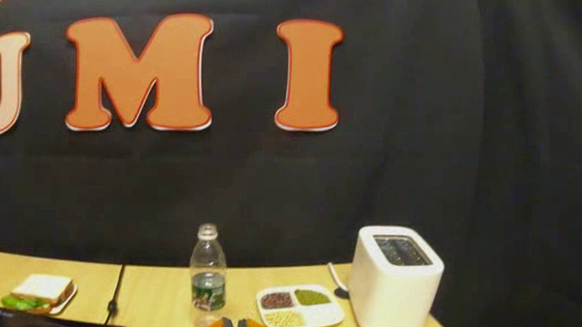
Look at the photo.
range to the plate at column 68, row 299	52.9 centimeters
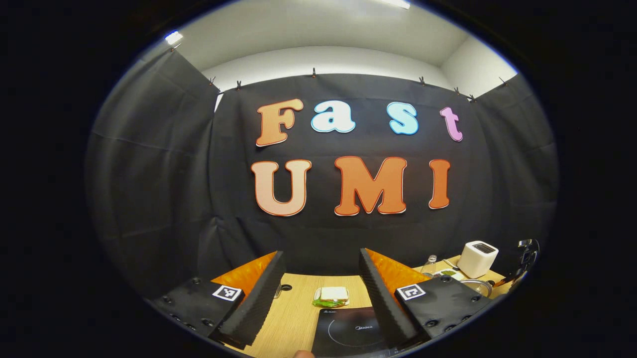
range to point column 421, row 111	67.8 centimeters
